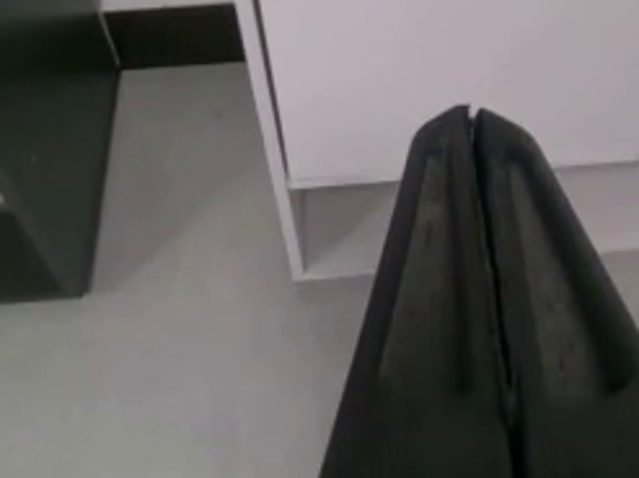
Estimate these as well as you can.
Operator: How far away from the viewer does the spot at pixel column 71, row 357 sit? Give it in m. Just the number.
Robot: 0.72
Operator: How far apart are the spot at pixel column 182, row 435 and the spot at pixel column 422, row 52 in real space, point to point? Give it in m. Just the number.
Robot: 0.36
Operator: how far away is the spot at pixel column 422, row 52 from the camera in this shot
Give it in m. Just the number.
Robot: 0.52
